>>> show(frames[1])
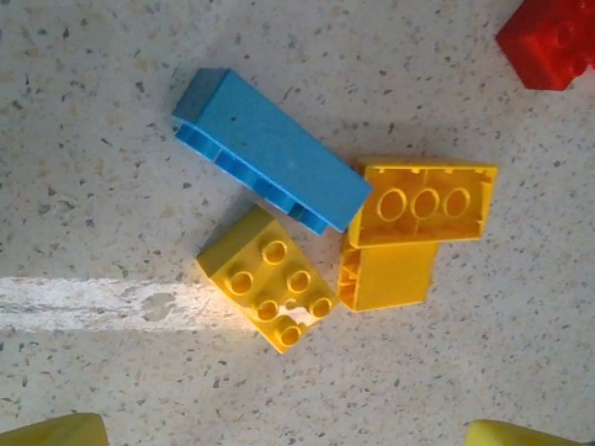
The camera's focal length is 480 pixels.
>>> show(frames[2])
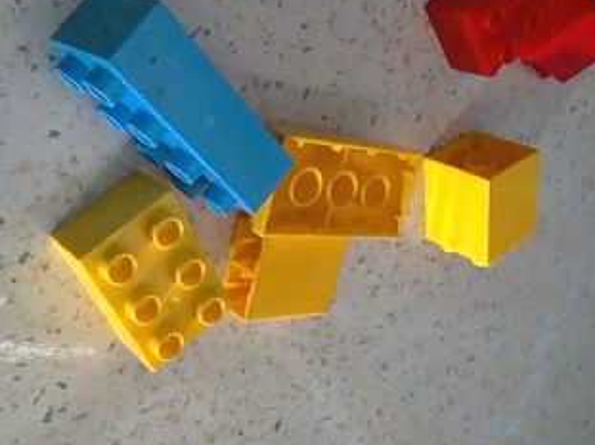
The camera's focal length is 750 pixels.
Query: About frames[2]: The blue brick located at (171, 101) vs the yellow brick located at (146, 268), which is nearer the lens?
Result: The blue brick
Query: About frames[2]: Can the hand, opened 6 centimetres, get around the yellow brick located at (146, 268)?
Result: Yes
